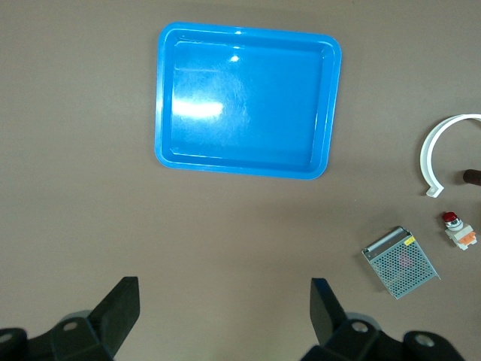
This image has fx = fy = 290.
Could you tell me whether the blue tray near (246, 95) would fit into a gap 80 cm wide? (Y/N)
Y
The blue tray near (246, 95) — depth? Measure in cm.
I'd estimate 56.5 cm.
